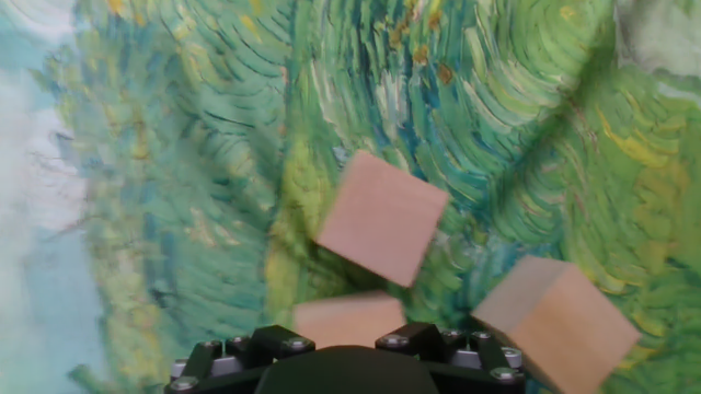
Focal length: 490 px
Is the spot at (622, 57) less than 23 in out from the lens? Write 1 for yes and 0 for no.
1
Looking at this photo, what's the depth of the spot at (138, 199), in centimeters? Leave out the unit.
31.6
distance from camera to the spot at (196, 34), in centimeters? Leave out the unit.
32.3
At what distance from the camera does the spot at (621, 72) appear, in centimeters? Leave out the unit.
36.3
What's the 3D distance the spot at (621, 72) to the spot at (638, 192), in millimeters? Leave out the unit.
88
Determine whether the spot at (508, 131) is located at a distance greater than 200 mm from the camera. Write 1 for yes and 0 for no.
1
